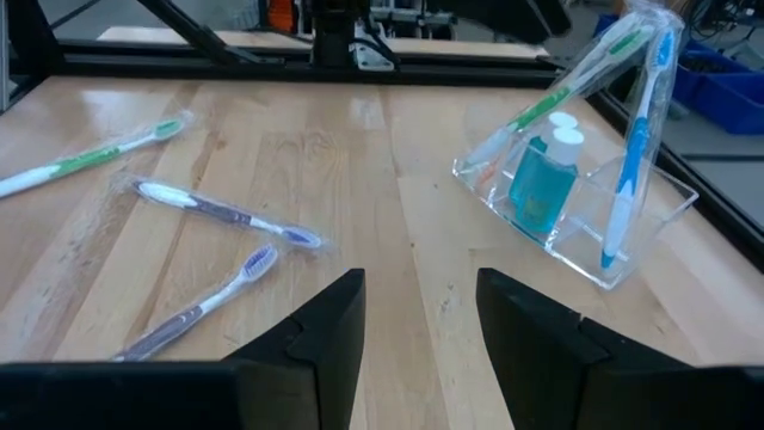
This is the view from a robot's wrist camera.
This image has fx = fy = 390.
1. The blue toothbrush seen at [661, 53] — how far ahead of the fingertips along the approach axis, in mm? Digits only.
203
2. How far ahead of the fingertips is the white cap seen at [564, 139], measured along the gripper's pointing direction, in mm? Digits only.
188
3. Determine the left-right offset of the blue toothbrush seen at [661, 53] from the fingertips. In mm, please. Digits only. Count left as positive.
-189
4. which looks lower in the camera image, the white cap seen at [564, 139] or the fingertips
the fingertips
